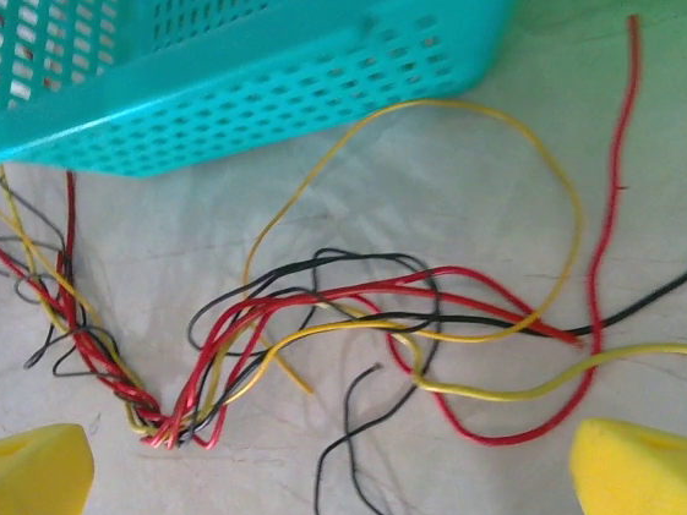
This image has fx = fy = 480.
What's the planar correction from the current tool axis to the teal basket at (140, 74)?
left: 5.1 cm, up: 6.2 cm
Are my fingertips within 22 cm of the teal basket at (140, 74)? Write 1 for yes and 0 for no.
1
